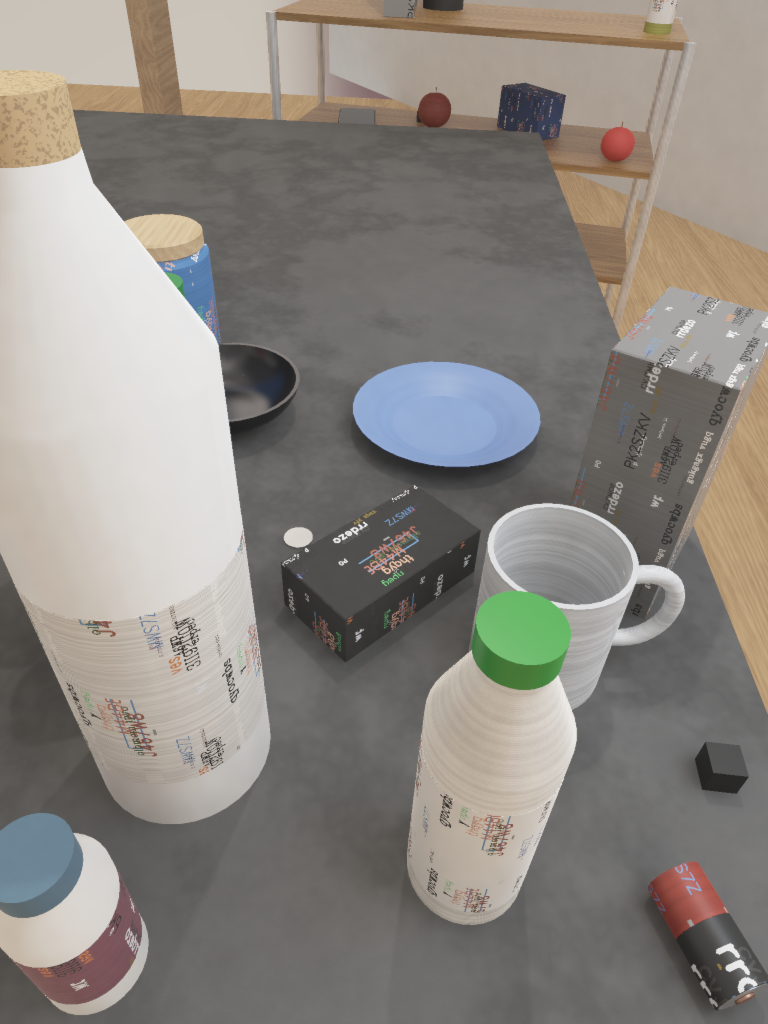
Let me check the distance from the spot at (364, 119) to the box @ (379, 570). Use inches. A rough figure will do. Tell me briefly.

The distance separating the spot at (364, 119) and the box @ (379, 570) is roughly 52 inches.

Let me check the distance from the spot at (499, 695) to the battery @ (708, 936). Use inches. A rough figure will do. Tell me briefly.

The distance separating the spot at (499, 695) and the battery @ (708, 936) is roughly 7 inches.

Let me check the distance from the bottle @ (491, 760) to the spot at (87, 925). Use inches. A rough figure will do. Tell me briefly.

The distance separating the bottle @ (491, 760) and the spot at (87, 925) is roughly 6 inches.

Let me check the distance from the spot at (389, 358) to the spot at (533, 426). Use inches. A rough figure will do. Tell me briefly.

The distance separating the spot at (389, 358) and the spot at (533, 426) is roughly 7 inches.

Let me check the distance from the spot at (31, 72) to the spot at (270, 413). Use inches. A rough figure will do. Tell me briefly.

The distance separating the spot at (31, 72) and the spot at (270, 413) is roughly 15 inches.

